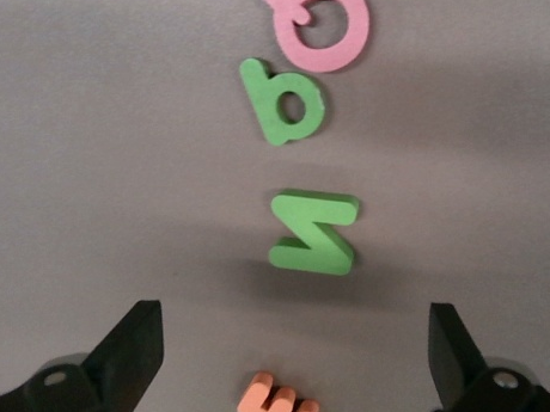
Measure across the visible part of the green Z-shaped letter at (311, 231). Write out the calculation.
Real size: about 3.1 cm
Endpoints: (308, 270), (316, 192)
Size in pixels = sqrt((316 - 308)^2 + (270 - 192)^2) = 78 px
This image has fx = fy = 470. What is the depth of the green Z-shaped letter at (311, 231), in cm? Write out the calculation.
Depth = focal length * real size / size in pixels = 470 * 3.1 / 78 = 18.7 cm
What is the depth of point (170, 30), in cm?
17.1
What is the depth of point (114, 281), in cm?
20.0
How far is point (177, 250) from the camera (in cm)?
19.2
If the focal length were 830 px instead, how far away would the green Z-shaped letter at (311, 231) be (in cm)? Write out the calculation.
Depth = focal length * real size / size in pixels = 830 * 3.1 / 78 = 33.0 cm
